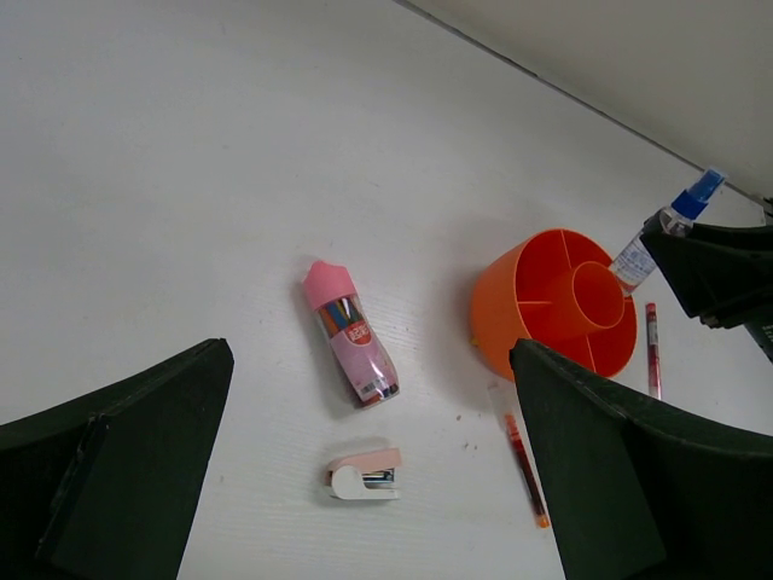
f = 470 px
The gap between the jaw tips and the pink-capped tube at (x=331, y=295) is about 260 mm.
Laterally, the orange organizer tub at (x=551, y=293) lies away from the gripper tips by 151 mm right.
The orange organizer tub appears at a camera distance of 422 mm.
